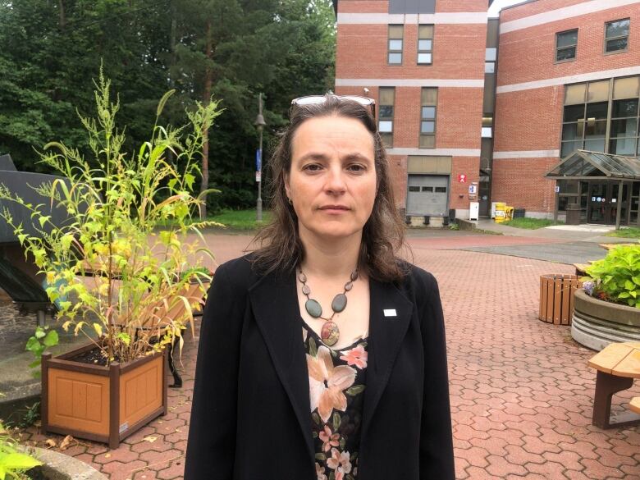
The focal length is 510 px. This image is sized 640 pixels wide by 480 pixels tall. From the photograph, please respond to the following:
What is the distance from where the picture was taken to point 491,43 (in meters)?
35.2

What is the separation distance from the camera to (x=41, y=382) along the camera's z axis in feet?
12.2

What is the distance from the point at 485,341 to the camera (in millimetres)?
6652

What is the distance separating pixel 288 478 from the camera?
4.75ft

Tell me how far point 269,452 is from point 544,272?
42.5 feet

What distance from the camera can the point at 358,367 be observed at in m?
1.53

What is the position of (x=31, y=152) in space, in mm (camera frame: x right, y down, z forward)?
(-13590, -4137, 24141)

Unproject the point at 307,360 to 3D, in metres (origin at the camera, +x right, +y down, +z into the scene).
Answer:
(-0.04, 0.36, 1.52)

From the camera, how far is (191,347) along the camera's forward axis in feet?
19.5

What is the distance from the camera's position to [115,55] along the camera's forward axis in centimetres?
2708

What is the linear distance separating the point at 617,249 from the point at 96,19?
87.5ft

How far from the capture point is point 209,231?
22984 mm

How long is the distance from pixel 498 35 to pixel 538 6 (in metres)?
3.05

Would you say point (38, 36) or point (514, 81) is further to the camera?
point (514, 81)

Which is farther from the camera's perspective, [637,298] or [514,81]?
[514,81]

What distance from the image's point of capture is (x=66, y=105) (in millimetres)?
23938

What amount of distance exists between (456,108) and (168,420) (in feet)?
98.5

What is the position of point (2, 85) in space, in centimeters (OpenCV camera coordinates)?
(-1438, -700, 2323)

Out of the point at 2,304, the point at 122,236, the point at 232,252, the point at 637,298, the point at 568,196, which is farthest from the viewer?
the point at 568,196

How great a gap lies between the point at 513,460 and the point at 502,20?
121ft

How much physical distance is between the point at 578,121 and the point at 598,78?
2.59 meters

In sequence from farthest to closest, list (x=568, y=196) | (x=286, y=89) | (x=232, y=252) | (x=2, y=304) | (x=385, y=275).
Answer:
(x=286, y=89), (x=568, y=196), (x=232, y=252), (x=2, y=304), (x=385, y=275)

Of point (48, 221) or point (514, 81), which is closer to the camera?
point (48, 221)
